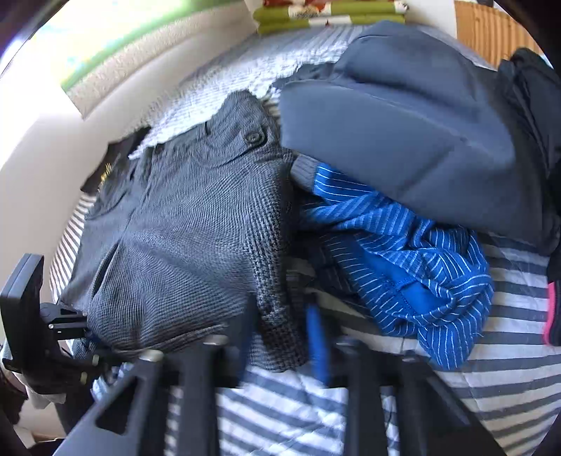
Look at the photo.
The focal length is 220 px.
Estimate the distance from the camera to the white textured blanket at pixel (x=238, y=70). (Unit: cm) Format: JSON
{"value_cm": 44.8}

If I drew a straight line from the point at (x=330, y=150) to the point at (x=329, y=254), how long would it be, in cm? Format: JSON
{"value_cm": 7.1}

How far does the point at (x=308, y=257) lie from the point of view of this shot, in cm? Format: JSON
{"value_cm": 15.5}

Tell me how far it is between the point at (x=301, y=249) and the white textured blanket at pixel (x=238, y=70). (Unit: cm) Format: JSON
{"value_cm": 56.6}

